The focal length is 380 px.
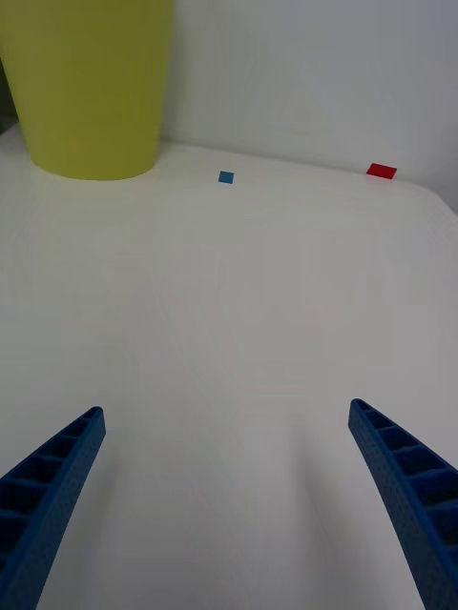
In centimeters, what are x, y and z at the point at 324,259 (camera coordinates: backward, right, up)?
(-37.9, 10.1, 4.9)

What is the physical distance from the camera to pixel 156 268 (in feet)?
1.067

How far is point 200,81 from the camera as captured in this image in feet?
1.706

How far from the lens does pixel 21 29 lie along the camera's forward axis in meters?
0.333

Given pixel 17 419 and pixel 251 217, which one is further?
pixel 251 217

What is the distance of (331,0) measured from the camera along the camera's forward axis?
459 millimetres

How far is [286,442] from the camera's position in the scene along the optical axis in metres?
0.217

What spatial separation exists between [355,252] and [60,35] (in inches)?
13.71

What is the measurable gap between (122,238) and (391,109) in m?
0.444

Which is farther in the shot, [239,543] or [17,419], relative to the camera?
[17,419]

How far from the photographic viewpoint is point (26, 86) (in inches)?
14.61

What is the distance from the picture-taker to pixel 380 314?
324 mm

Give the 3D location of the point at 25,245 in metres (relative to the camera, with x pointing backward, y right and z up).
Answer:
(-0.322, -0.173, 0.054)

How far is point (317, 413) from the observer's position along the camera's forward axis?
23.6 cm

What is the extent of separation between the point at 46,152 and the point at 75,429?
385 mm

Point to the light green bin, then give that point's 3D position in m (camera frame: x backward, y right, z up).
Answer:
[92,86], at (-0.367, -0.132, 0.220)

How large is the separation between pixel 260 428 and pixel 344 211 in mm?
349

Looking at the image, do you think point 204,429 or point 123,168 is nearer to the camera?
point 204,429
